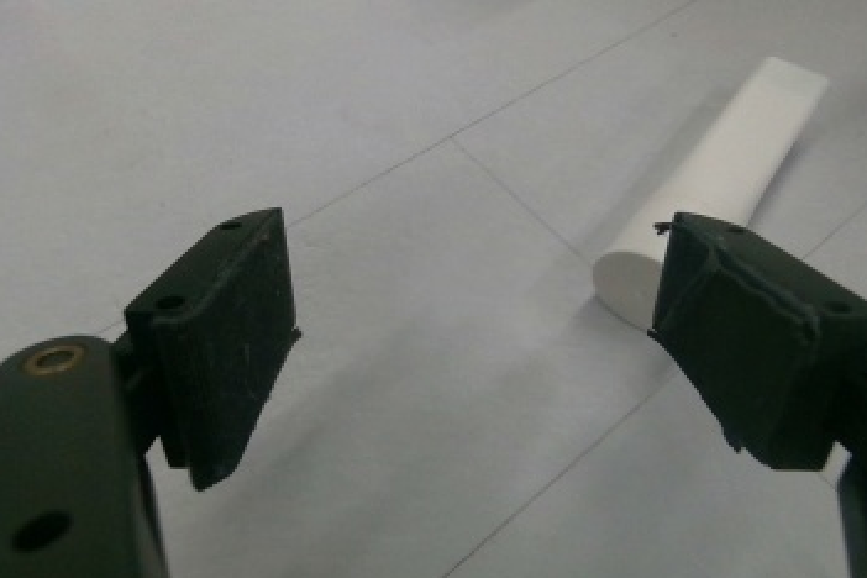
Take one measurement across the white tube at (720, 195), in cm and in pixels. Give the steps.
Physical size ≈ 1.9 cm
Endpoints: (683, 164), (747, 218)
Apparent size = √((747 − 683)² + (218 − 164)²) = 84 px
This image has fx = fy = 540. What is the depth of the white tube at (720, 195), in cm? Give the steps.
Depth = focal length × physical size ÷ apparent size = 540 × 1.9 ÷ 84 = 12.2 cm
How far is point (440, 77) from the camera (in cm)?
17.8
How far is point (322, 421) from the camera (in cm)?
12.0
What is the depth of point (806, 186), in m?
0.15
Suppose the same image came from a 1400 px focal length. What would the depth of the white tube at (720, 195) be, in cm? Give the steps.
Depth = focal length × physical size ÷ apparent size = 1400 × 1.9 ÷ 84 = 31.7 cm
